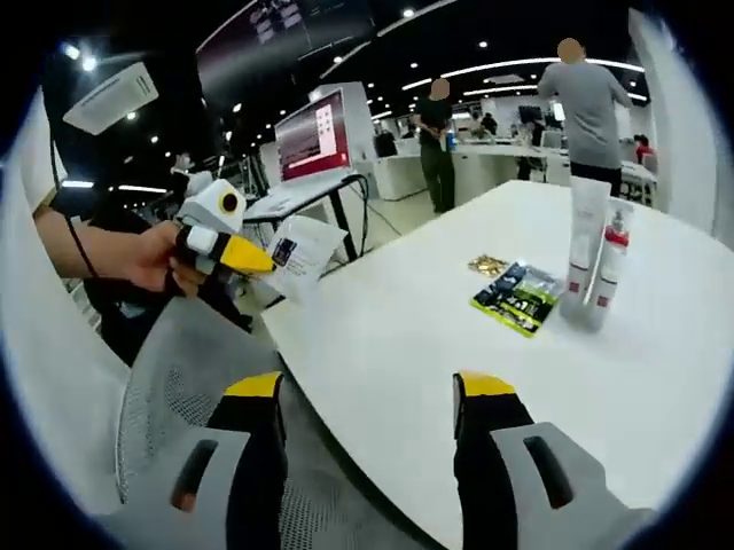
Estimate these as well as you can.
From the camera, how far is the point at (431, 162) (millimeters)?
About 2598 mm.
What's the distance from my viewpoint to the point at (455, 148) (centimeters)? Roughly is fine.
About 282 cm.
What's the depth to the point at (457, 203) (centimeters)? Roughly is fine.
About 285 cm.
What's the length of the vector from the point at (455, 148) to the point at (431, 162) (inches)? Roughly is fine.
About 24 in.
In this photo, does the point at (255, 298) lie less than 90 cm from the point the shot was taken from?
No.
